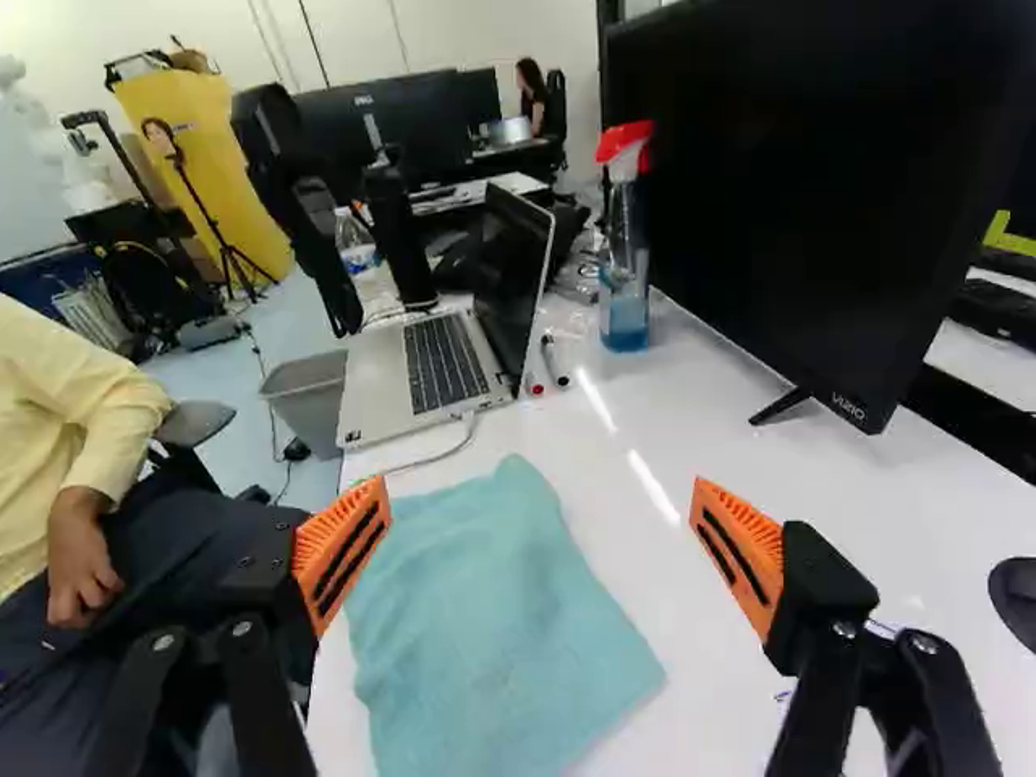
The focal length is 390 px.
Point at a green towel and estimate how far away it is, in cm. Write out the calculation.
Pixel: (488, 633)
Edge pixels: (368, 708), (589, 571)
Size in pixels = √((589 − 368)² + (708 − 571)²) = 260 px
Physical size ≈ 17.3 cm
Distance from the camera = focal length × physical size / size in pixels = 390 × 17.3 / 260 = 25.9 cm
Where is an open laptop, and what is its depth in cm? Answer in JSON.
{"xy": [429, 365], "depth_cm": 57.9}
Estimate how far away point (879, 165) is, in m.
0.264
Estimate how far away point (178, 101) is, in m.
2.789
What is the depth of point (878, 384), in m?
0.314
